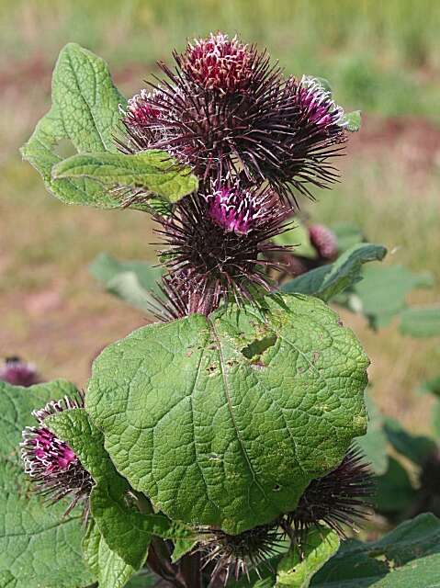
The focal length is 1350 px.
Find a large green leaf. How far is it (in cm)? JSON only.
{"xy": [232, 408], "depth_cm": 36.5}
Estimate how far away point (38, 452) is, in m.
0.402
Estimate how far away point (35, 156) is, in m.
0.393
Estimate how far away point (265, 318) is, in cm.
38.0
